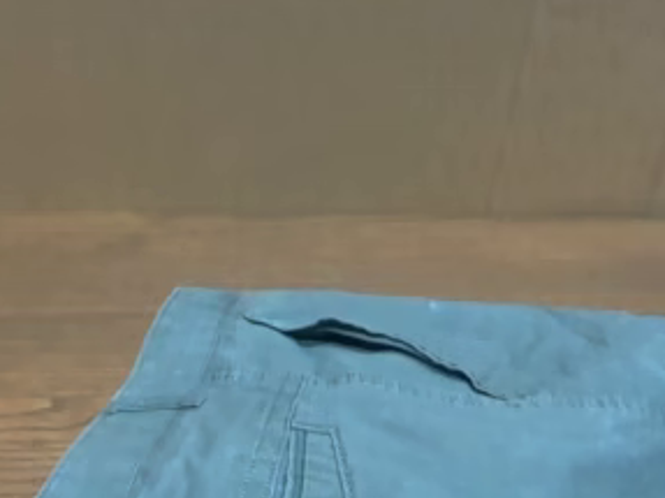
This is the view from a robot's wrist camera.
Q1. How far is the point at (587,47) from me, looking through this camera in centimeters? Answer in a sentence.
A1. The camera is separated from the point at (587,47) by 60.1 centimeters.

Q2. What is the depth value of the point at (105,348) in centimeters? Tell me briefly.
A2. The depth of the point at (105,348) is 42.7 centimeters.

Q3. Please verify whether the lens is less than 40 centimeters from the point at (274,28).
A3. no

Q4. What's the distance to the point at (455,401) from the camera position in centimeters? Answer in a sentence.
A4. From where the picture was taken, the point at (455,401) is about 35.7 centimeters away.

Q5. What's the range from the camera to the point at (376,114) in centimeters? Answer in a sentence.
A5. In this image, the depth of the point at (376,114) is roughly 60.0 centimeters.

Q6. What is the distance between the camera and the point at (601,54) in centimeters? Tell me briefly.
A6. The scene depth at the point at (601,54) is 60.6 centimeters.

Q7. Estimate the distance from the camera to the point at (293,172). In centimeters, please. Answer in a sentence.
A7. From the look of it, the point at (293,172) is 61.2 centimeters from the camera.

